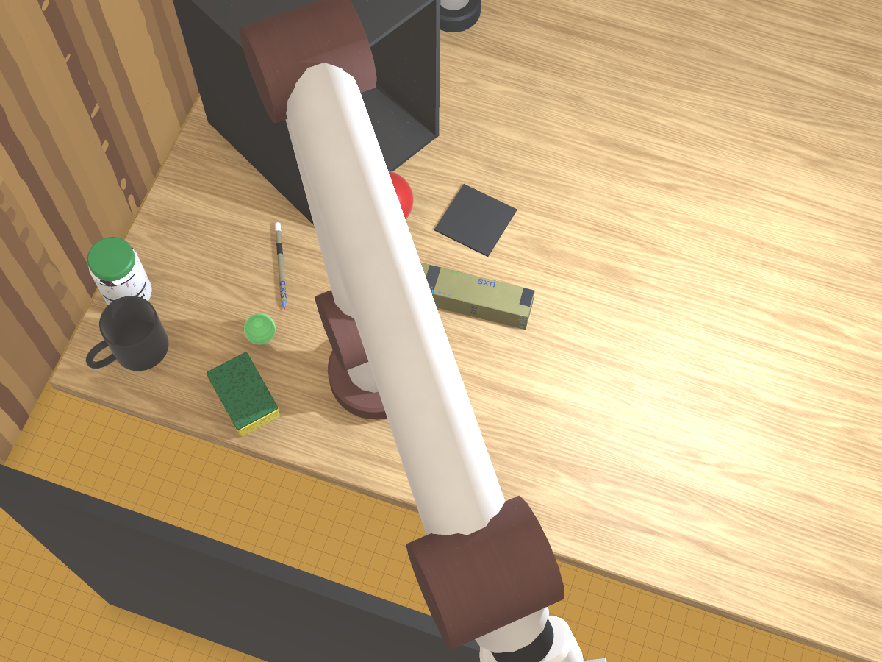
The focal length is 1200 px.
1. What's the distance to the mug near (x=130, y=330) from the camera position?
A. 1.68 metres
B. 0.94 metres
C. 0.53 metres
D. 0.30 metres
A
2. Tell which is farther away: the tile near (x=475, y=220) or the point at (x=330, y=152).
A. the tile near (x=475, y=220)
B. the point at (x=330, y=152)
A
3. If I'm looking through this camera, how far away is the jar near (x=117, y=270)?
A. 3.46 metres
B. 1.60 metres
B
